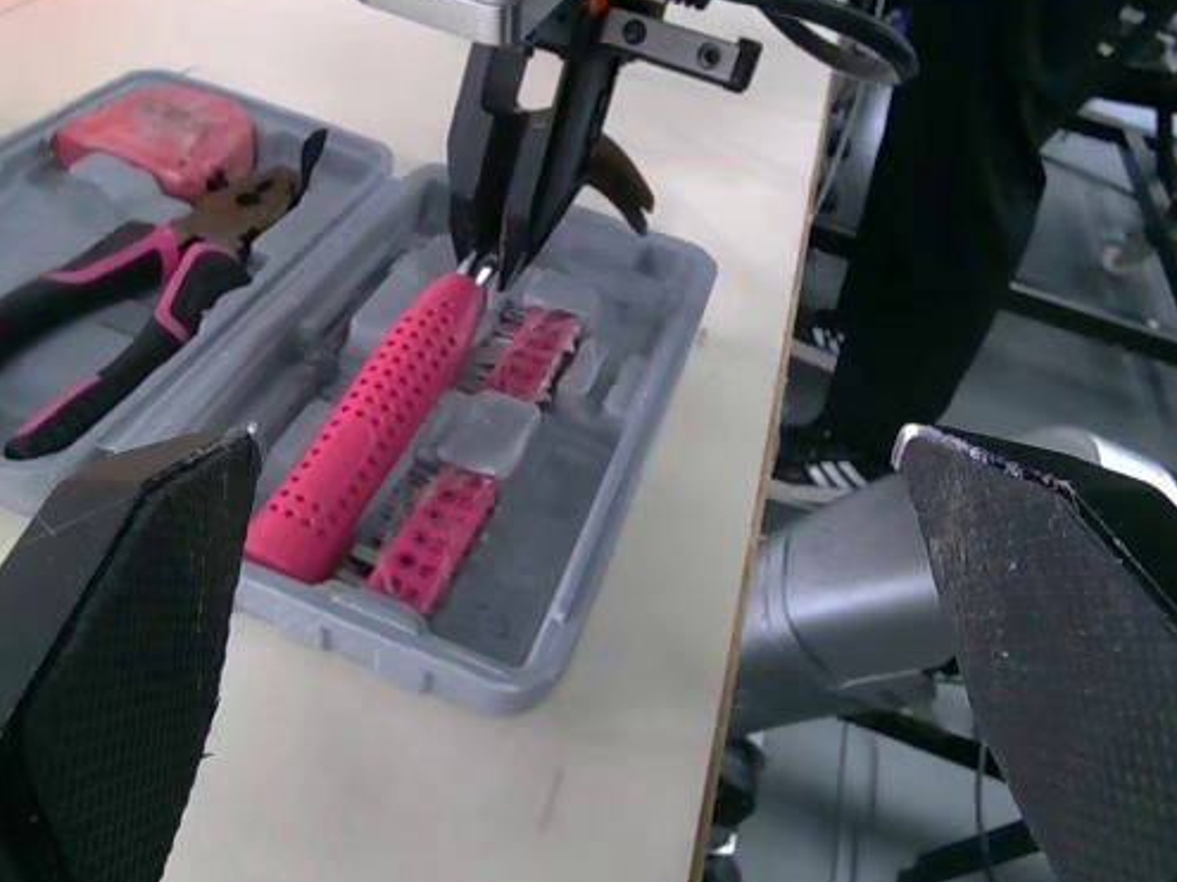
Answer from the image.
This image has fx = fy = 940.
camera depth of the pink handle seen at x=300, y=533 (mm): 221
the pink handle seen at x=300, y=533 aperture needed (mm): 22
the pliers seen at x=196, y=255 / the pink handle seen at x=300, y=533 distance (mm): 115
